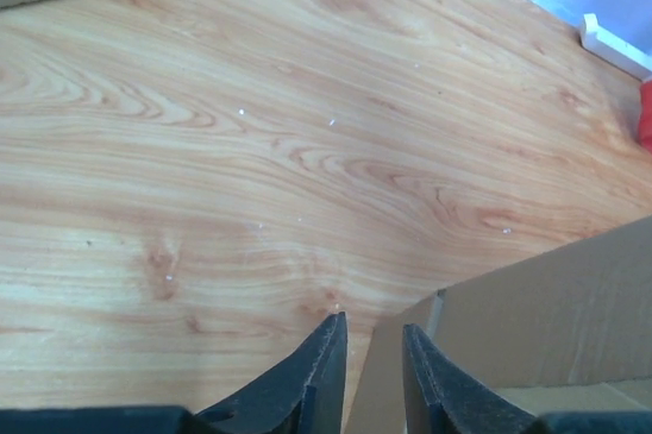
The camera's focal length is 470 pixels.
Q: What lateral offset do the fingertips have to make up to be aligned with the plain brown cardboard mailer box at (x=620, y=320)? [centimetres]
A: 7.1 centimetres to the right
